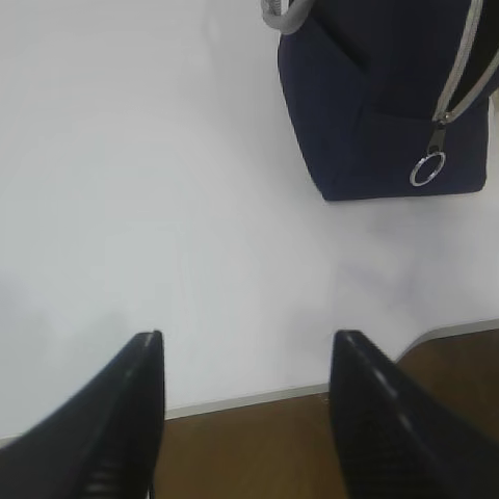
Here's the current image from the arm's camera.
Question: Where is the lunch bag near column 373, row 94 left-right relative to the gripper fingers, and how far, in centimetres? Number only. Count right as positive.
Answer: 8.6

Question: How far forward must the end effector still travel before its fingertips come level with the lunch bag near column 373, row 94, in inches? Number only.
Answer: 9.8

